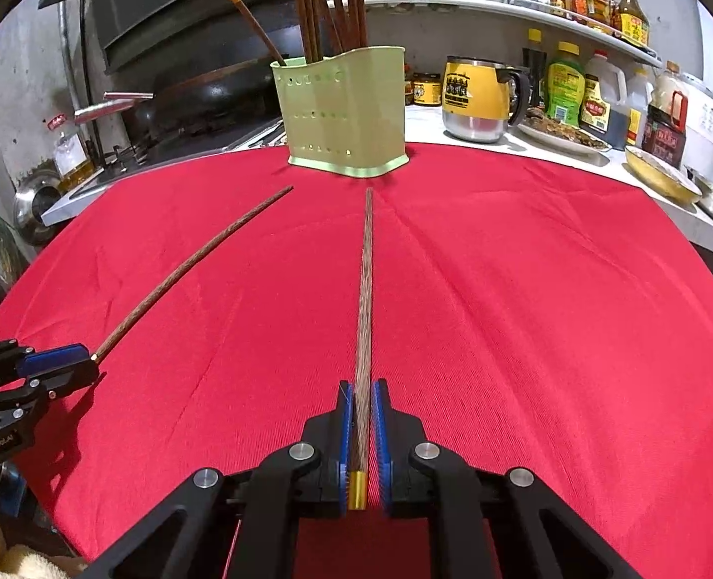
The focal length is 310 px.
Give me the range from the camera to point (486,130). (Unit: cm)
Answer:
37.6 cm
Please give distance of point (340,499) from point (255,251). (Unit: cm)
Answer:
19.1 cm
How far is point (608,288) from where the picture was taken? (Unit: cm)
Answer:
16.3 cm
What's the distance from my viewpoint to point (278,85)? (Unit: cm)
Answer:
28.6 cm
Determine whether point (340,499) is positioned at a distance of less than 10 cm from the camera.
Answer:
yes
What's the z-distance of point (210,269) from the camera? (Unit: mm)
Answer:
210 mm
